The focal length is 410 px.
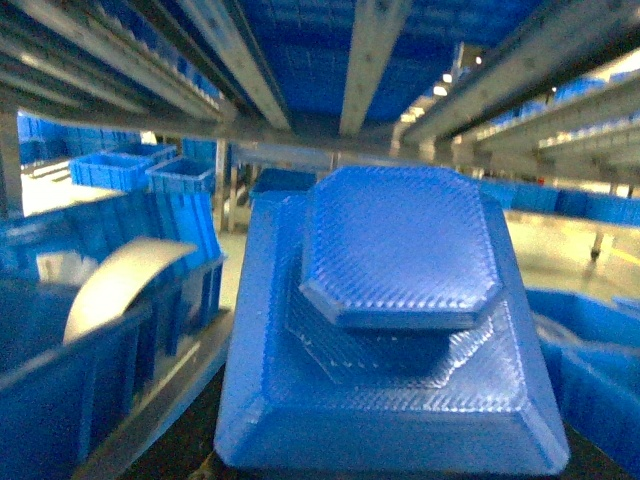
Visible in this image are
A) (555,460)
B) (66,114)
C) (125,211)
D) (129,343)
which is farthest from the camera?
(66,114)

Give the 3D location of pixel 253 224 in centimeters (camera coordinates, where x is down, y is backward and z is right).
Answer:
(-0.4, -6.9, -1.3)

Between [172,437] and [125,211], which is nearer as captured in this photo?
[172,437]

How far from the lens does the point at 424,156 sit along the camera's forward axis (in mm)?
907

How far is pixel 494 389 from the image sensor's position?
60 mm

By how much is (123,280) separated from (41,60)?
0.349m

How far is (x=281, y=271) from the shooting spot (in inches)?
2.62

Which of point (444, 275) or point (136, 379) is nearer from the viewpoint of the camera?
point (444, 275)

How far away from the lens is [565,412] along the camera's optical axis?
571 mm

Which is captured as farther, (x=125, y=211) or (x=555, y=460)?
(x=125, y=211)

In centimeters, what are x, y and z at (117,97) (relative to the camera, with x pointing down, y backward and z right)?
(-29.7, -77.8, -41.0)

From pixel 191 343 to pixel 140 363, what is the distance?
0.774ft

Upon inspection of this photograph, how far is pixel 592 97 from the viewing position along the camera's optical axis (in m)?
0.471

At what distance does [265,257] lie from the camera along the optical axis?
0.219 feet

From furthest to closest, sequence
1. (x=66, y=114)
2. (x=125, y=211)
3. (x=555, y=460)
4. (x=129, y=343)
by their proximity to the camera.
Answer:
(x=66, y=114)
(x=125, y=211)
(x=129, y=343)
(x=555, y=460)

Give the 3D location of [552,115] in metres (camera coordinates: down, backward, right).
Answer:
(-0.188, -0.559, 0.310)

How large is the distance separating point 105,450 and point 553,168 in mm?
991

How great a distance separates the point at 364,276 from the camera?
0.063 meters

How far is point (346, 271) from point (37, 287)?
2.261ft

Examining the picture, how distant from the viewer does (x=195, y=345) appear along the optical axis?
842 mm

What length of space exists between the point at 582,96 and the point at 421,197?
0.559m

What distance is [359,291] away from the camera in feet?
0.202

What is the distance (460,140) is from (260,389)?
95.0cm
